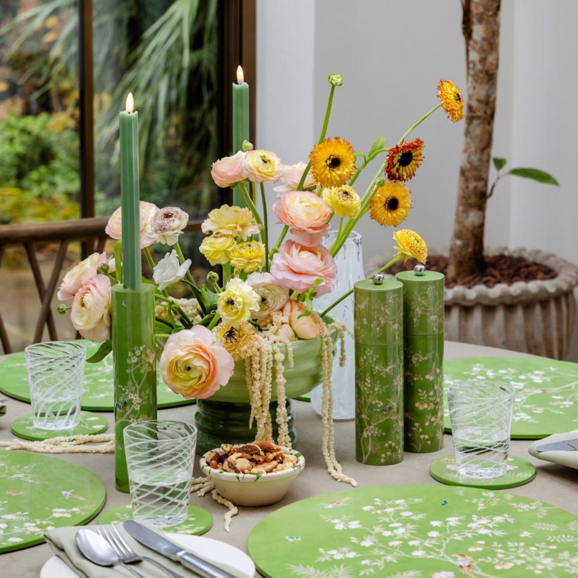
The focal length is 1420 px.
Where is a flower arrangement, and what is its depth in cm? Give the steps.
Location: (259, 270)
Endpoints: (91, 360), (461, 107)
Span in the image = √((461 - 91)² + (360 - 107)²) = 448 px
True span ≈ 46.4 cm
Depth = focal length · true span / span in the image = 1420 · 46.4 / 448 = 147.1 cm
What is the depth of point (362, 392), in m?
1.49
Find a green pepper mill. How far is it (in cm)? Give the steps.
Location: (379, 371)
Endpoints: (379, 273), (379, 465)
Span in the image = 465 - 273 = 192 px
True span ≈ 20.1 cm
Depth = focal length · true span / span in the image = 1420 · 20.1 / 192 = 148.7 cm
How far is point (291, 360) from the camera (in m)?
1.45
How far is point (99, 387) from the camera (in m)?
1.79
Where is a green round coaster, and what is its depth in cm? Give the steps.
Location: (187, 527)
Endpoints: (100, 515), (211, 523)
Span in the image = √((211 - 100)² + (523 - 515)²) = 111 px
True span ≈ 10.7 cm
Depth = focal length · true span / span in the image = 1420 · 10.7 / 111 = 136.9 cm
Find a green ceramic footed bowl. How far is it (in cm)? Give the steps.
Location: (293, 375)
Endpoints: (211, 400), (336, 338)
Span in the image = √((336 - 211)² + (400 - 338)²) = 140 px
True span ≈ 14.6 cm
Depth = focal length · true span / span in the image = 1420 · 14.6 / 140 = 148.1 cm
